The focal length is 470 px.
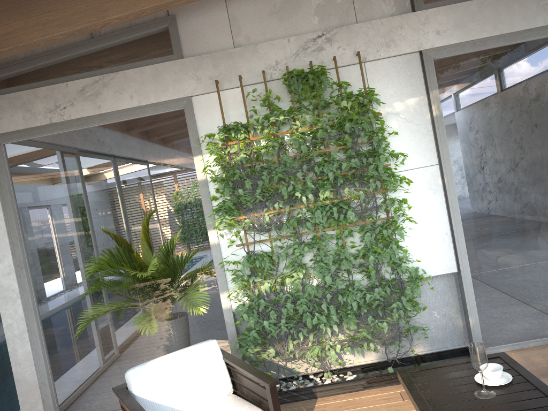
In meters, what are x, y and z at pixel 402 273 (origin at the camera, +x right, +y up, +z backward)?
(1.05, -0.55, -3.86)

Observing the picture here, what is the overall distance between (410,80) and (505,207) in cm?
136

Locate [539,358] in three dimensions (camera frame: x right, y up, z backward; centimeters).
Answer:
(214, -123, -383)

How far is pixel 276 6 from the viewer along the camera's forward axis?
13.3 feet

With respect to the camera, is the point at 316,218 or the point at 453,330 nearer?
the point at 316,218

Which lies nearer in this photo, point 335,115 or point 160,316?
point 335,115

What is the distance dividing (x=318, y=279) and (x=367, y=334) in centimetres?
61

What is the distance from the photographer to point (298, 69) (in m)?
3.91

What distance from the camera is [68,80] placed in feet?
13.5

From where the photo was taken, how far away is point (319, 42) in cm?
401

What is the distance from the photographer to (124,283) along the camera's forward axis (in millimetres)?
4208

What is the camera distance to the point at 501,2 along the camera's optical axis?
394 centimetres

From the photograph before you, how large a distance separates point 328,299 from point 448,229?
3.91 ft

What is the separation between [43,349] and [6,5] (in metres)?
2.88

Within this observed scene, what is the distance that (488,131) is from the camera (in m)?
4.04

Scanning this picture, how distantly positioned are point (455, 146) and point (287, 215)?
156 cm

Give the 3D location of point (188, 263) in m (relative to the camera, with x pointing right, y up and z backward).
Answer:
(-0.75, -0.51, -4.18)

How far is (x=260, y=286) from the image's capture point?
3.98 meters

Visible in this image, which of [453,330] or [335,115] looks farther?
[453,330]

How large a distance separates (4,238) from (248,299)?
2.21 metres

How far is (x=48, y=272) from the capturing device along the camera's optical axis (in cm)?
423
